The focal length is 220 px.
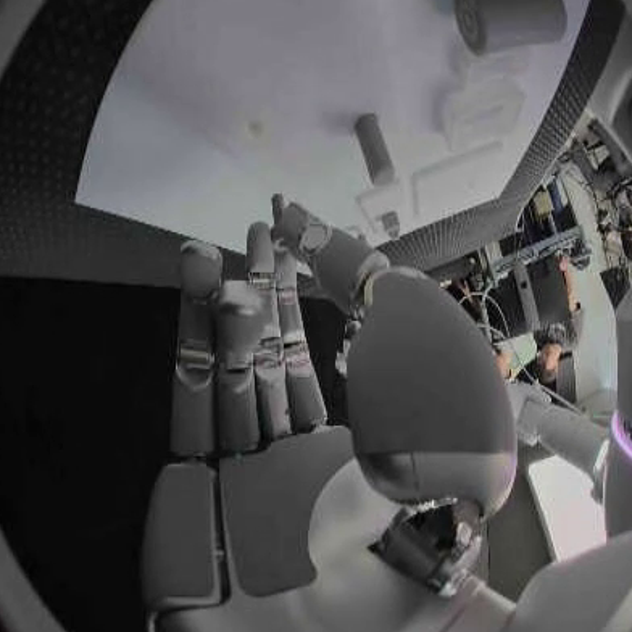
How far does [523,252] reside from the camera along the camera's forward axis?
2.630 feet

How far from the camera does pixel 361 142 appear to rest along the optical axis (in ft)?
0.387

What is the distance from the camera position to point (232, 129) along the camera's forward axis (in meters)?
0.105

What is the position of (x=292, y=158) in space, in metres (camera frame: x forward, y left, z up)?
(0.143, 0.018, 0.093)

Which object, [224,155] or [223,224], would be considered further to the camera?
[223,224]

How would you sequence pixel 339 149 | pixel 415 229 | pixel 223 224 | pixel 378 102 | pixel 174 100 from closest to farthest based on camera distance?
pixel 174 100, pixel 378 102, pixel 339 149, pixel 223 224, pixel 415 229

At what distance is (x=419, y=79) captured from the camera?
9.7 centimetres

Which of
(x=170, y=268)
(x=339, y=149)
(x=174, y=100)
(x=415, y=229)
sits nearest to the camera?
(x=174, y=100)

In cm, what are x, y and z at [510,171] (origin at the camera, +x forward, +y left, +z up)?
(19.6, -26.9, 15.9)

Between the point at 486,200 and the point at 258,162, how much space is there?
0.363 metres

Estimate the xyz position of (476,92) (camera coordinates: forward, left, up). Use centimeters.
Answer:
(9.8, -11.8, 13.3)

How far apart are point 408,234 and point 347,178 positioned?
8.81 inches

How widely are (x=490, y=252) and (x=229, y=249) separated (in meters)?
1.303

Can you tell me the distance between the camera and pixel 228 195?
0.167m

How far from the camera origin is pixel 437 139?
0.488 ft

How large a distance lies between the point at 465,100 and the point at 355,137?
0.092m

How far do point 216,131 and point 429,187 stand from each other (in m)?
0.229

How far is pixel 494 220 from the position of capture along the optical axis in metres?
0.365

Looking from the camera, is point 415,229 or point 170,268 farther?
point 415,229

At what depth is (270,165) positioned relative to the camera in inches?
5.66

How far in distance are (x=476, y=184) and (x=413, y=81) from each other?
0.659 ft

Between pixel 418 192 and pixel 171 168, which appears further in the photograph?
pixel 418 192

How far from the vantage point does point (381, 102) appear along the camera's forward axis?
0.110 m
